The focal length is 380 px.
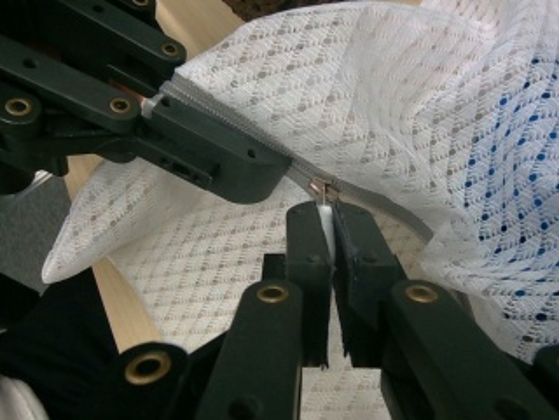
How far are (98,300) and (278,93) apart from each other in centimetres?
24.4

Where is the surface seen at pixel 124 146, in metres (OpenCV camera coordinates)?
(-0.043, -0.018, 0.107)

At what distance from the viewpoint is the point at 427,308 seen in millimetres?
65

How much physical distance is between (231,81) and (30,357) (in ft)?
0.87

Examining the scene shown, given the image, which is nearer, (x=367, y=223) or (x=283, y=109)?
(x=367, y=223)

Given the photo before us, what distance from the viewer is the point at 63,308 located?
0.29 m

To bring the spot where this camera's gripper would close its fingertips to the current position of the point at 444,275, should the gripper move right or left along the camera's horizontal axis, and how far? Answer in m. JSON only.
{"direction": "right", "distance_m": 0.051}

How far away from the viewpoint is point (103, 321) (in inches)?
11.15

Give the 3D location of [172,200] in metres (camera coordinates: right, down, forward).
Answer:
(-0.048, -0.004, 0.171)

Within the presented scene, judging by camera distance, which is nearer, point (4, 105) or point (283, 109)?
point (4, 105)

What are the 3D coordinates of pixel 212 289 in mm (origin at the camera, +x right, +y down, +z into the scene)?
(-31, 36, 175)

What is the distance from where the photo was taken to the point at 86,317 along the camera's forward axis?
28.5 centimetres

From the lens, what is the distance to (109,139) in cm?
10.4

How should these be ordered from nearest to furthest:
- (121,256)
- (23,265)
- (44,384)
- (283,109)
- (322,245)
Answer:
1. (322,245)
2. (283,109)
3. (121,256)
4. (44,384)
5. (23,265)

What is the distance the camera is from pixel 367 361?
0.08 meters

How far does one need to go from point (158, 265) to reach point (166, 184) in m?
0.05

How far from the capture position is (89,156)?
25.2cm

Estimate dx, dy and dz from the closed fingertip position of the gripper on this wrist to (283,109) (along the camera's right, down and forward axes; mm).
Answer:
(-11, -40, 7)

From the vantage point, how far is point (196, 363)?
61 millimetres

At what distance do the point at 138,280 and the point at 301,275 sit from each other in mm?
137

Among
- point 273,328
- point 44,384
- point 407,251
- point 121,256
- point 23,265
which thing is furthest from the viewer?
point 23,265

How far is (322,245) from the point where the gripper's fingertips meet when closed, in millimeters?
28

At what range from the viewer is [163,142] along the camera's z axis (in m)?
0.11

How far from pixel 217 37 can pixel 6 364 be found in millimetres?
274

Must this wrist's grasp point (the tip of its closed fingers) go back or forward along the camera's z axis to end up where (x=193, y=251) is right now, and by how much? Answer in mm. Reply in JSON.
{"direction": "forward", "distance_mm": 73}
